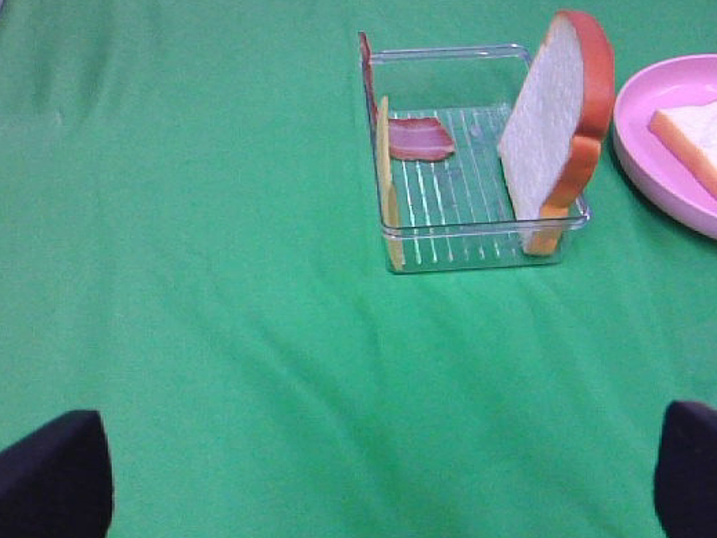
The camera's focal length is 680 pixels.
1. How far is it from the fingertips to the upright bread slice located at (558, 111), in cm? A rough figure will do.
~34 cm
